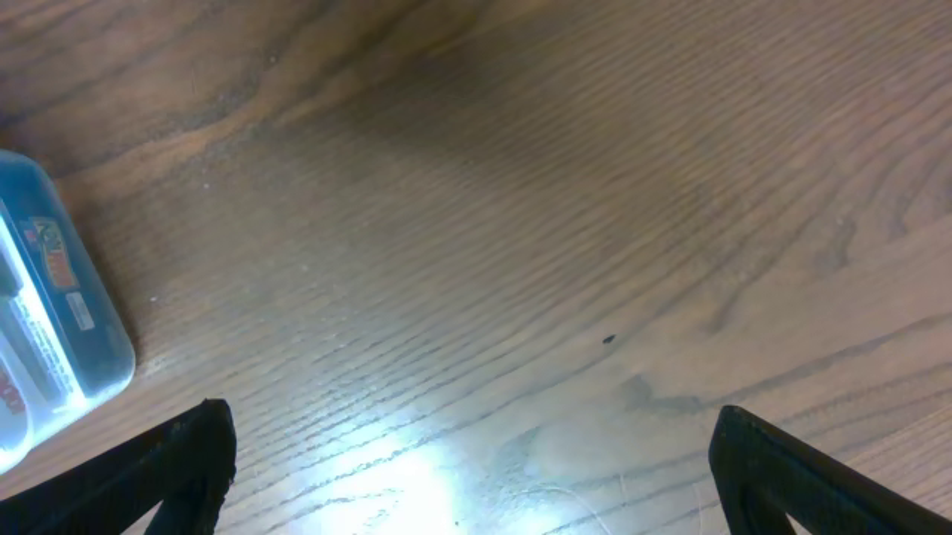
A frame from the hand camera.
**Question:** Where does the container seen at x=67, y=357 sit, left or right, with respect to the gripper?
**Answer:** left

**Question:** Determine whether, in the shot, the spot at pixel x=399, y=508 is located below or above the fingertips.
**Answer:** below

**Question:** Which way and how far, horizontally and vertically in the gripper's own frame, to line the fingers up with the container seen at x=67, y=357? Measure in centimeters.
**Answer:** 15.5 to the left; 3.7 down

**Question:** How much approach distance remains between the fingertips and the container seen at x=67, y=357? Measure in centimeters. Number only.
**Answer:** 7.9

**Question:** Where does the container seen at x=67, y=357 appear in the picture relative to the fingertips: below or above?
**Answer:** above

